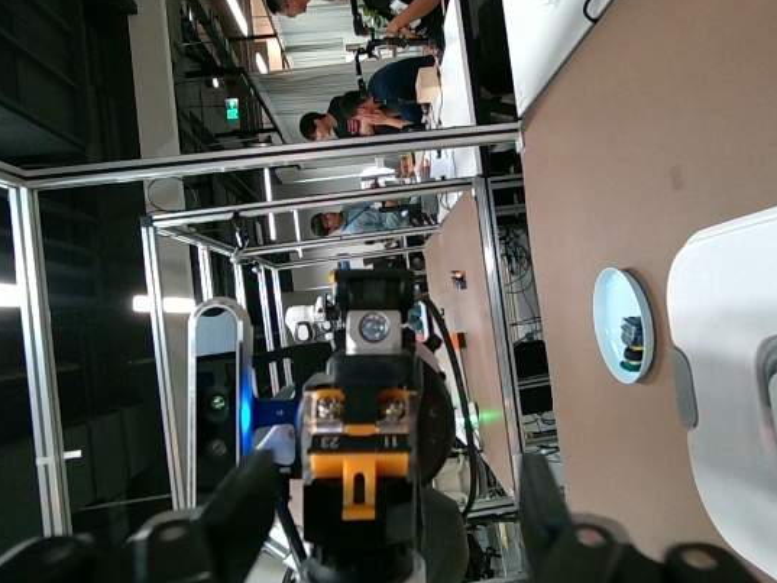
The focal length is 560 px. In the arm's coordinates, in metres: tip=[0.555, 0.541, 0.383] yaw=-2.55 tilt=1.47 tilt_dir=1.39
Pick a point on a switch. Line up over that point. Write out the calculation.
Switch: pixel (358, 473)
Spot straight below the gripper: (399, 476)
Gap right in the image ≈ -0.002 m
Gap up in the image ≈ 0.002 m
Image right, in the arm's axes = (cos(yaw), sin(yaw)) = (cos(-2.55), sin(-2.55)) = (-0.830, -0.558)
Image up, in the arm's axes = (-sin(yaw), cos(yaw)) = (0.558, -0.830)
Move = gap right × image right + gap up × image up = -0.002 × (-0.830, -0.558) + 0.002 × (0.558, -0.830) = (0.003, -0.001) m
Goal = tip + move = (0.555, 0.541) + (0.003, -0.001) = (0.558, 0.540) m
Length of the move = √(0.003² + (-0.001)²) = 0.003 m
Lined up before moving (within 0.02 m)? 0.003 < 0.02, so yes
